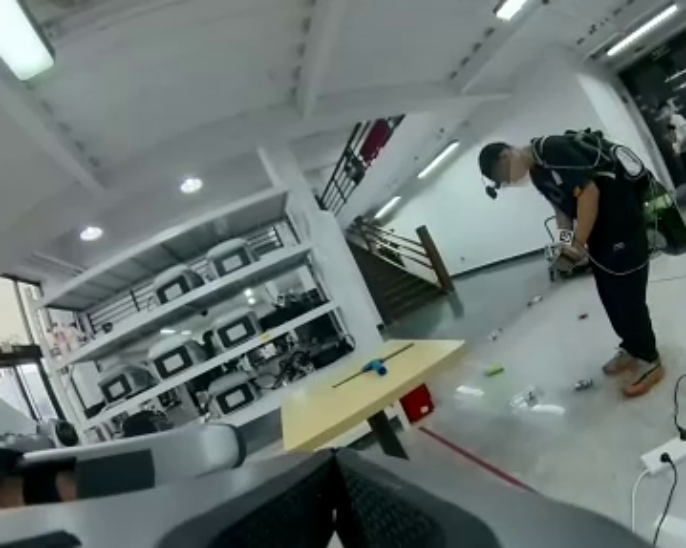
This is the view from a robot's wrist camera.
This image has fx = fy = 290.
Range to the squeegee @ (379, 367)?
Answer: It's 0.92 metres away.
which of the spot at pixel (560, 457) and the spot at pixel (432, 107) does the camera see from farther away
Answer: The spot at pixel (432, 107) is further away.
Do you think the spot at pixel (102, 83) or the spot at pixel (125, 472) is closer to the camera?
Answer: Going with the spot at pixel (125, 472).
What distance separates the squeegee @ (379, 367) from the spot at pixel (102, 83)?
Answer: I'd say 2.36 metres.
Depth comparison between the spot at pixel (268, 92) and the spot at pixel (530, 235): which is farther?
Answer: The spot at pixel (530, 235) is the more distant one.
Tell me the distance from the camera to the spot at pixel (503, 88).
Answer: Approximately 3.66 metres.
